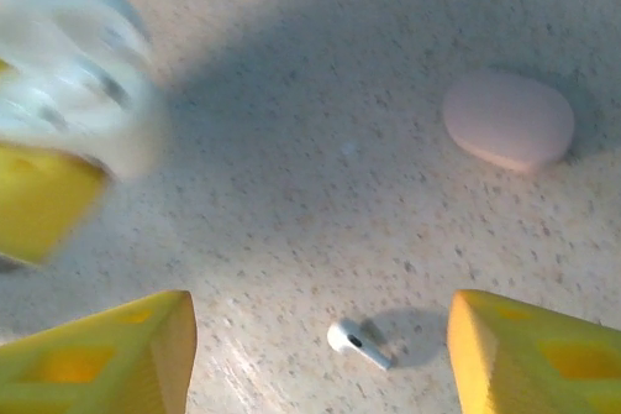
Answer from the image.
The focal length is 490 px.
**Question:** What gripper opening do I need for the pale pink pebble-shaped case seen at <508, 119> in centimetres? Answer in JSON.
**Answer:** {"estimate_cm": 5.8}

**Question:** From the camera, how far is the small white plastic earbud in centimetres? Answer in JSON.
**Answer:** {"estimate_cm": 23.1}

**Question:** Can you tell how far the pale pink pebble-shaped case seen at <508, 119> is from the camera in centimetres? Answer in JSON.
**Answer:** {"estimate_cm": 22.1}

